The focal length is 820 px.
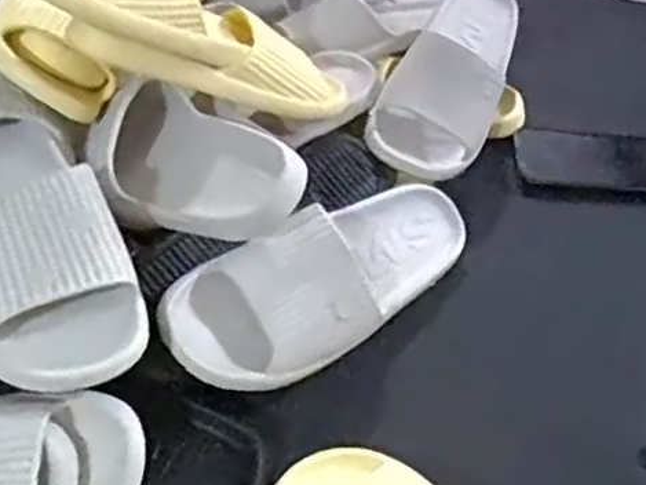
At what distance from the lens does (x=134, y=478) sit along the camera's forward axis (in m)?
0.576

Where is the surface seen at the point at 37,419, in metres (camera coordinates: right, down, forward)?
(-0.177, 0.109, 0.553)

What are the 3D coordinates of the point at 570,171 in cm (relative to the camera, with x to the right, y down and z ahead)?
(24.9, -7.2, 79.8)

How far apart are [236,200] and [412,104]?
0.227 metres

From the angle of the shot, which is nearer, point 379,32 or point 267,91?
point 267,91

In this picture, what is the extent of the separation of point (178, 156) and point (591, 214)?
40.2cm

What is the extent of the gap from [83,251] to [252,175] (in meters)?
0.127

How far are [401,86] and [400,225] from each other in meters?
0.135

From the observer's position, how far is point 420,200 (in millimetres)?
721

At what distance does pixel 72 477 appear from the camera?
0.558 metres

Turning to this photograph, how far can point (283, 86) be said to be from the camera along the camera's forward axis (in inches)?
25.94

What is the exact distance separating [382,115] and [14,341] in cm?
38.4

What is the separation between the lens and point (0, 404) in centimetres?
55.5

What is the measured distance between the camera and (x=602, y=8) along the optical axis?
1031mm

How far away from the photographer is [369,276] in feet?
2.243

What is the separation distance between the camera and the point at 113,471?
0.574m

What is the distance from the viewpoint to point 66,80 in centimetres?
65.5

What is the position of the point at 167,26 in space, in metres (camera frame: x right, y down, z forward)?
(-0.109, -0.154, 0.584)

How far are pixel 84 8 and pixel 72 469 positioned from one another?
0.978ft
